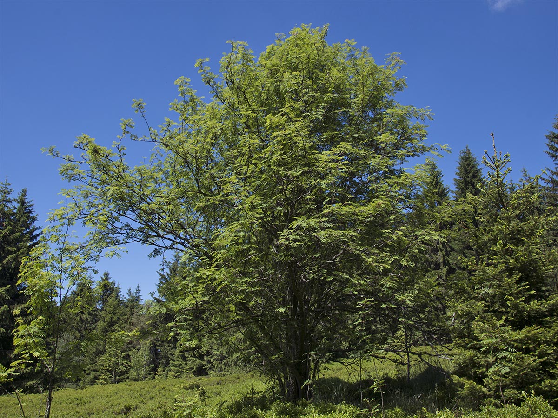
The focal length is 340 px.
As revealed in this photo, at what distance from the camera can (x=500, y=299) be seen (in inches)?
278

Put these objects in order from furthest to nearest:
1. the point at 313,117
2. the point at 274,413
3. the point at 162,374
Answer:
1. the point at 162,374
2. the point at 313,117
3. the point at 274,413

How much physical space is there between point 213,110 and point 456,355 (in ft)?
27.0

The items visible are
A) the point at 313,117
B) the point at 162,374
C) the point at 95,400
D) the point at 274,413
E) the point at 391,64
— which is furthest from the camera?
the point at 162,374

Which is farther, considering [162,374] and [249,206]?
[162,374]

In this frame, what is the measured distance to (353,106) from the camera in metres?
8.66

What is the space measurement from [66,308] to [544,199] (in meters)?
36.7

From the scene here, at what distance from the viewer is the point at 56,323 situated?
24.5 ft

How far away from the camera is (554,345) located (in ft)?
21.1

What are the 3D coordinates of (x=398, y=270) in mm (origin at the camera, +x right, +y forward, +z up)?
(2890, 8141, -1493)

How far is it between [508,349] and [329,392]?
5266 millimetres

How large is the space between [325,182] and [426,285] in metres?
3.77

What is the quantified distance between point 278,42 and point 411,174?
18.0 ft

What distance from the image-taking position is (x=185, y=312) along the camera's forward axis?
283 inches

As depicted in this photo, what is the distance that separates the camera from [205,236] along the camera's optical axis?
8.46 meters

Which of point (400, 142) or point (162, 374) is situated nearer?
point (400, 142)

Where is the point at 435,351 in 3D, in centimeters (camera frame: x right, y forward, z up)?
(383, 820, -348)

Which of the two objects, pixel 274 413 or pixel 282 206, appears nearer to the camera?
pixel 274 413

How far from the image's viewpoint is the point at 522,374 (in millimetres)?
6074

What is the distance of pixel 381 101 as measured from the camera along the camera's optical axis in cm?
930

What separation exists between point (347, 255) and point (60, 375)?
280 inches

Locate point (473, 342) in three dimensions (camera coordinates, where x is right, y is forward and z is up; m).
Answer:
(4.02, 6.96, -2.77)

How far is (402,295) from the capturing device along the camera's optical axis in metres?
6.64
